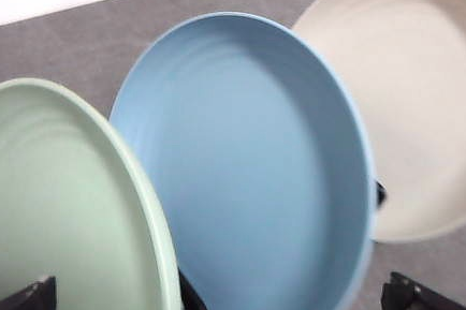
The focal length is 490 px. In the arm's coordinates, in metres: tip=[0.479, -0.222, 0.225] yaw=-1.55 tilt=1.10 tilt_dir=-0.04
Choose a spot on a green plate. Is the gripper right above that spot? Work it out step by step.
Green plate: at (42, 246)
Going straight down, the gripper lands: below the picture
Offset right in the picture ≈ -0.084 m
Offset up in the picture ≈ 0.082 m
Picture right, in the arm's axes = (cos(yaw), sin(yaw)) = (cos(-1.55), sin(-1.55)) = (0.021, -1.000)
Picture up, in the arm's axes = (-sin(yaw), cos(yaw)) = (1.000, 0.021)
Move = offset right × picture right + offset up × picture up = -0.084 × (0.021, -1.000) + 0.082 × (1.000, 0.021) = (0.080, 0.086) m
New position = tip + move = (0.479, -0.222) + (0.080, 0.086) = (0.559, -0.136) m
Length of the move = √(0.080² + 0.086²) = 0.117 m
Lined up (within 0.02 m)? 0.117 ≥ 0.02, so no
